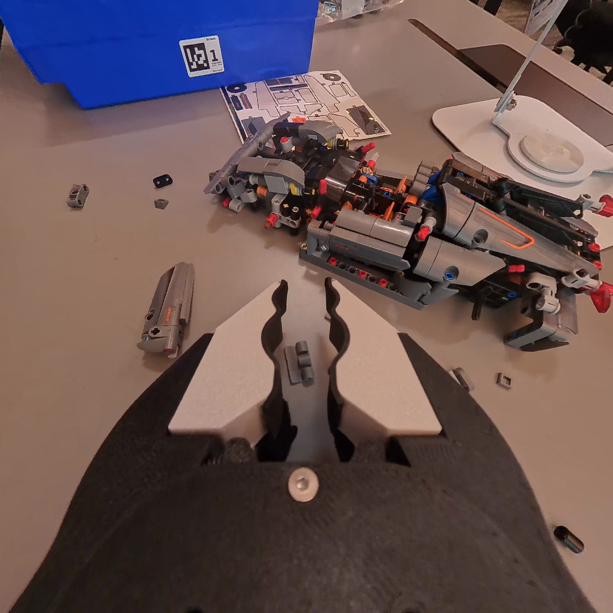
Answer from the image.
estimated depth of the half-built lego model @ column 414, row 219:
15.8cm
pixel column 262, row 17 camera distance:
26.6cm
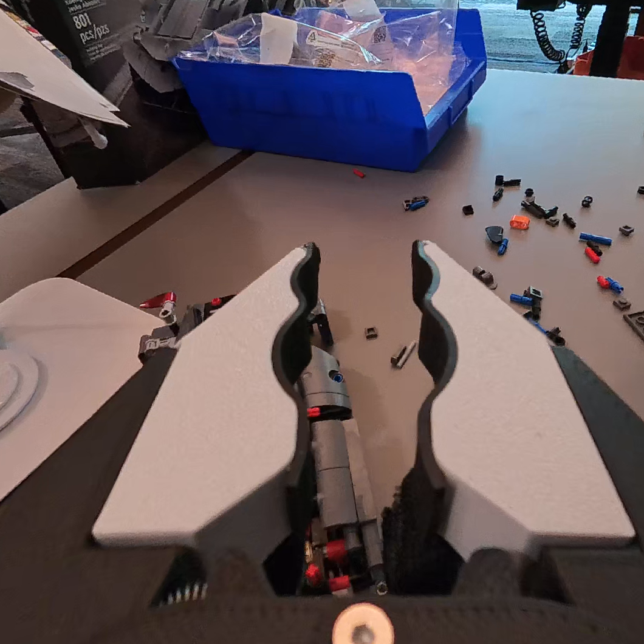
estimated depth of the glossy blue plastic bin @ column 320, row 119:
49.0cm
pixel column 510, row 365 camera distance:
8.6cm
